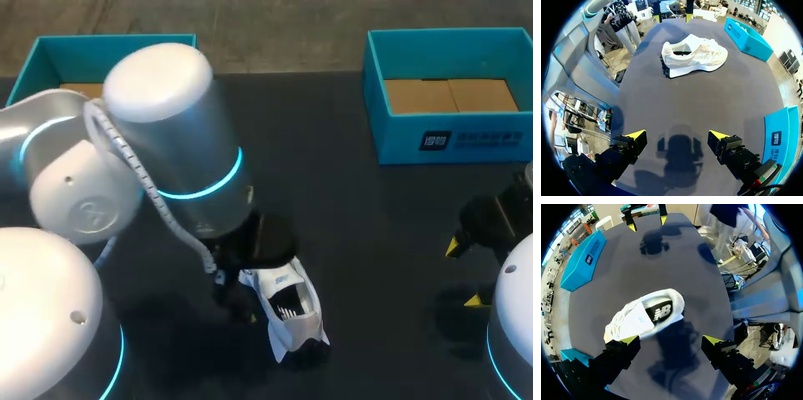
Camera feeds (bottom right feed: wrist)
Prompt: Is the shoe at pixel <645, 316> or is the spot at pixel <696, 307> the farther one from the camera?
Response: spot at pixel <696, 307>

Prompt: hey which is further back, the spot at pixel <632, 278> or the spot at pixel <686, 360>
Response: spot at pixel <632, 278>

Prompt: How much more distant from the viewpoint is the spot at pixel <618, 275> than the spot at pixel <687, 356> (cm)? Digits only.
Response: 5.7

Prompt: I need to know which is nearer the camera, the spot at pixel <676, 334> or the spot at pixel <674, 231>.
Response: spot at pixel <676, 334>

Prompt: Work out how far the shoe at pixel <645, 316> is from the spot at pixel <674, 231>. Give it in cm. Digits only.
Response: 49.4

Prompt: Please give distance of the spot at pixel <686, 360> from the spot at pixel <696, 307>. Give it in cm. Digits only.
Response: 18.8

